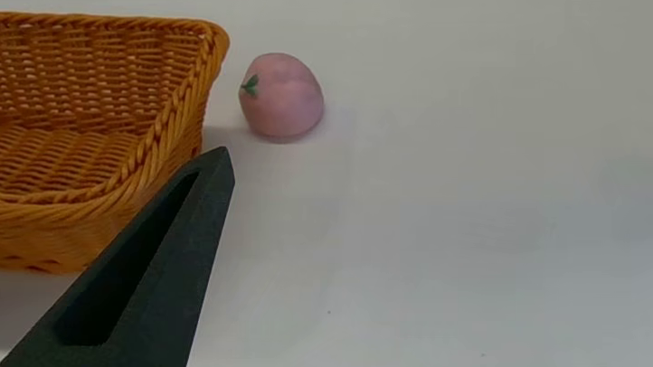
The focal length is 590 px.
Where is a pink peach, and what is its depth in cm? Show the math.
Pixel: (280, 94)
Opposite edges: (266, 54), (295, 140)
Apparent span = √((295 - 266)² + (140 - 54)²) = 91 px
True span ≈ 6.4 cm
Depth = focal length · true span / apparent span = 590 · 6.4 / 91 = 41.5 cm
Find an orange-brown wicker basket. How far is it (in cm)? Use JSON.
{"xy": [5, 128], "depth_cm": 43.2}
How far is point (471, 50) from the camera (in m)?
0.52
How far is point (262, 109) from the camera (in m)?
0.40
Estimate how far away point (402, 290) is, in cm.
31.9
